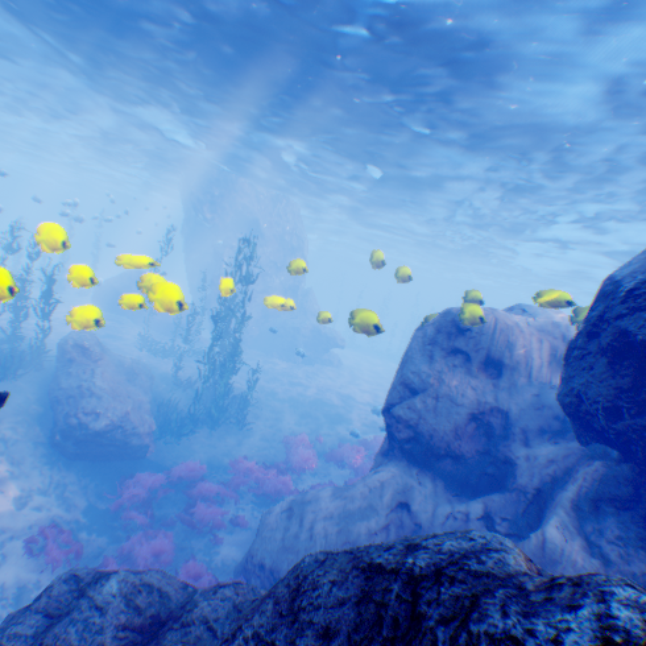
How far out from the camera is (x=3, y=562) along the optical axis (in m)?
9.41

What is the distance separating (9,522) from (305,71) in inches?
616

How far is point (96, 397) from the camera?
14.1 m

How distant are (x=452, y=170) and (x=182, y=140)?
52.6ft

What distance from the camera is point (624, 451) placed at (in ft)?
20.4

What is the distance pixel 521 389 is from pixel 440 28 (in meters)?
8.63

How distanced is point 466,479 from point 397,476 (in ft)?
4.77

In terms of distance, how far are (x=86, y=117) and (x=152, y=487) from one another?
2326cm

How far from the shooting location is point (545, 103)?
496 inches

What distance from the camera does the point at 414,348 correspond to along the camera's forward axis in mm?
9940

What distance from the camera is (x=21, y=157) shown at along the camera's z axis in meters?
49.6

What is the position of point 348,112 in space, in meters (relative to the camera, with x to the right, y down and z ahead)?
(0.91, -7.97, 16.12)

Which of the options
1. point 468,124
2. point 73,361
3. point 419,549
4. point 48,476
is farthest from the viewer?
point 73,361

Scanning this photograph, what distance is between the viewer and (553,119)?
13.4 meters

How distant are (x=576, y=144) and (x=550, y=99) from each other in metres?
3.12

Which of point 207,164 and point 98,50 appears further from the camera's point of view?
point 207,164

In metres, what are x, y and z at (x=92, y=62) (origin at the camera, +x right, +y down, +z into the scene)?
(-9.47, -10.65, 16.71)

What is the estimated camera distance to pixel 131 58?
15.6 metres

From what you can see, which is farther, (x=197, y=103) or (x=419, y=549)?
(x=197, y=103)

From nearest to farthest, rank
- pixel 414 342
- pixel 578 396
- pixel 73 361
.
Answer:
pixel 578 396 < pixel 414 342 < pixel 73 361

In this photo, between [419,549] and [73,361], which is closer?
[419,549]

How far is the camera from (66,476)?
12.7 metres

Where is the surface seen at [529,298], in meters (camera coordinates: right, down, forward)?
(34.30, -4.08, 73.33)
